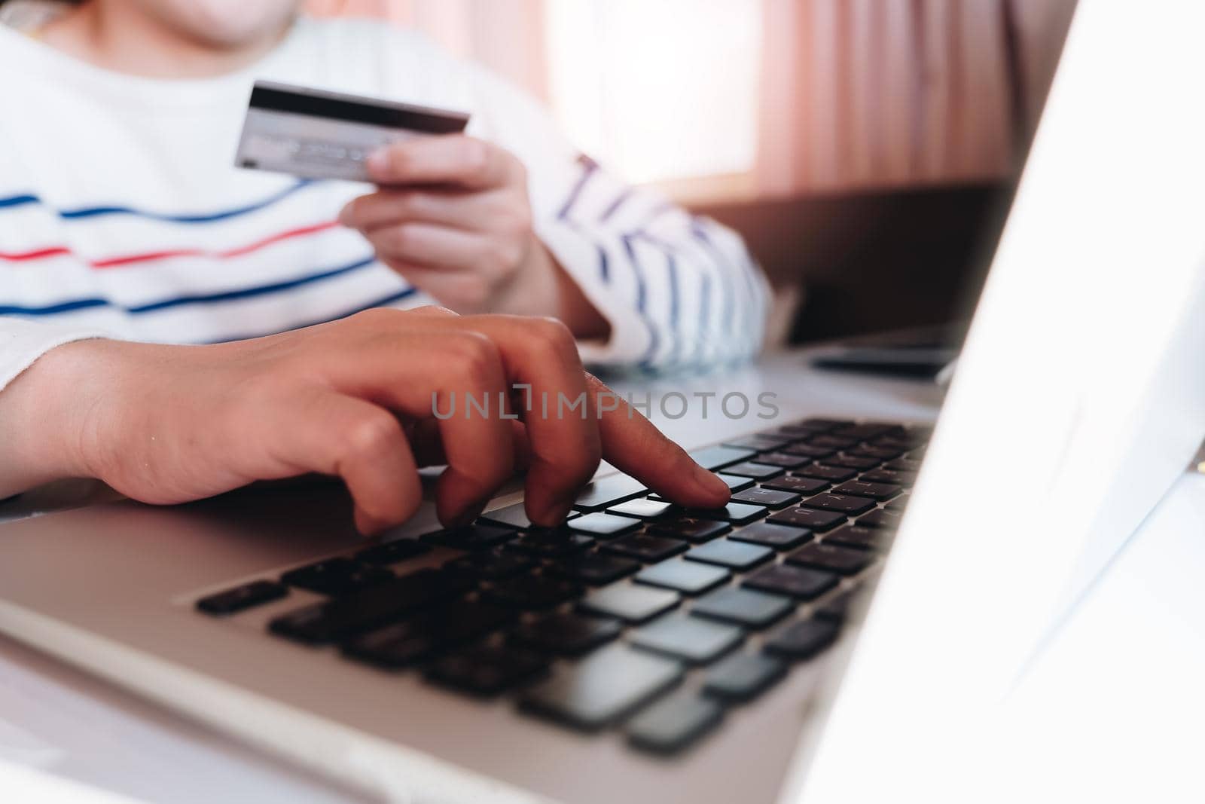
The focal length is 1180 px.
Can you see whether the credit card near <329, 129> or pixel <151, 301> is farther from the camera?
pixel <151, 301>
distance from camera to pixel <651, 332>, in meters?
0.658 meters
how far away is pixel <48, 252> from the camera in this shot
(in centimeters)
58.0 centimeters
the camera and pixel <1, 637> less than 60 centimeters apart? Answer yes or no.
yes
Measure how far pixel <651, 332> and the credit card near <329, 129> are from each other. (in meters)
0.242 meters
